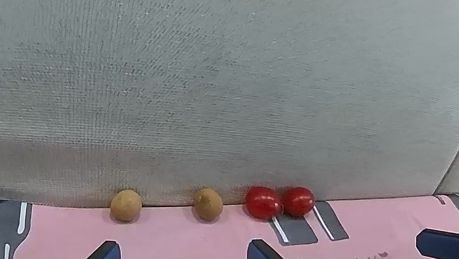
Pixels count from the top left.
(1) Gust hitting the tan round fruit @ 126,206 on its outward-facing side: would it move left or right in the photo?
Solution: right
(2) Which way does the tan round fruit @ 126,206 travel if it's shoved inward, toward the photo's middle, left or right?
Solution: right
(3) If a crop mistakenly cut the part of the grey-beige sofa cushion @ 132,27 out of the photo, which half was removed, right or left?
Solution: left
